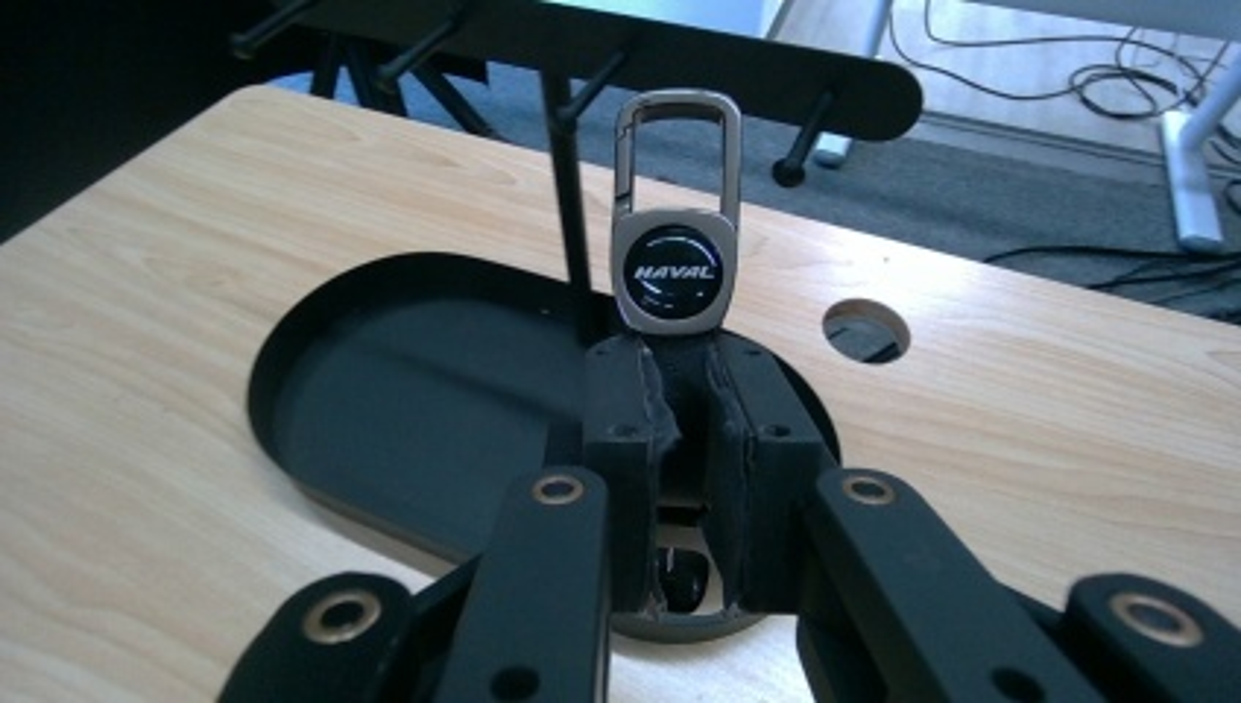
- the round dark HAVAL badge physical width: 16 millimeters.
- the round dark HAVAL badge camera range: 109 millimeters.
